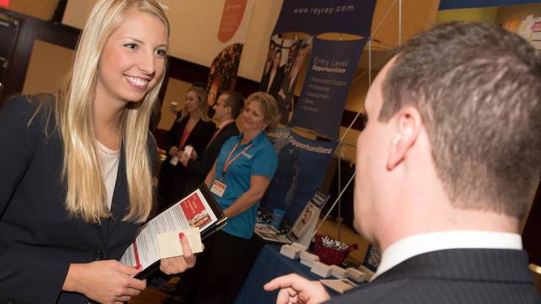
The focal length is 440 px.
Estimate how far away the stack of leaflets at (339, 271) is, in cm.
283.0
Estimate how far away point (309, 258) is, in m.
2.97
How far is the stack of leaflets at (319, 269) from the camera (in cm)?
282.6
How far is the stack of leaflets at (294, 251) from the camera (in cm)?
307.8
